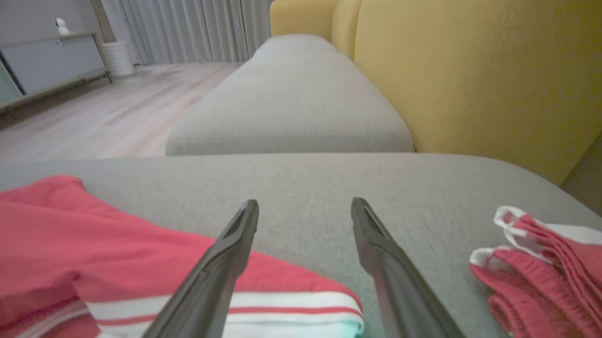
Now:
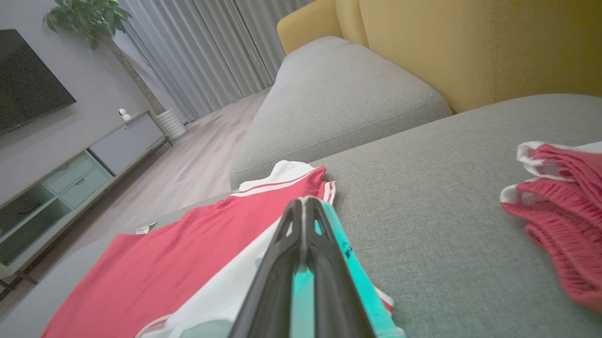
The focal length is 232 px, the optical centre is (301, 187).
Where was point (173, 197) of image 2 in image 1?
[92, 142]
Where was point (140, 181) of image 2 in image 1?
[56, 111]
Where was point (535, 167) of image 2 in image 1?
[513, 235]
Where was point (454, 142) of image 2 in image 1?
[422, 180]
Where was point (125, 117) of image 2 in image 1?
[61, 30]
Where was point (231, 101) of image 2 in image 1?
[198, 60]
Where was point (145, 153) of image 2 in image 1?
[73, 80]
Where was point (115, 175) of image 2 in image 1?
[26, 94]
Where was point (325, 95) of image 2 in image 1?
[302, 88]
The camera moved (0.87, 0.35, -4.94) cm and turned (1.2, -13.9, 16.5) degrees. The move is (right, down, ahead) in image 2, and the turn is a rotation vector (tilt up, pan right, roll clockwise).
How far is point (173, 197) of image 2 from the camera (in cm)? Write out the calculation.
Match in image 1: (92, 142)
Lens distortion: small
Corrected for the turn = (92, 142) rotated by (-1.2, 13.9, -16.5) degrees = (174, 198)
Parallax in x = 174 − 173 = 1 px, too small to triangulate
Estimated depth ≈ 153.7 cm
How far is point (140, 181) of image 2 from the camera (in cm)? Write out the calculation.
Match in image 1: (56, 111)
Lens distortion: too large to triangulate
Estimated depth ≈ 220.3 cm
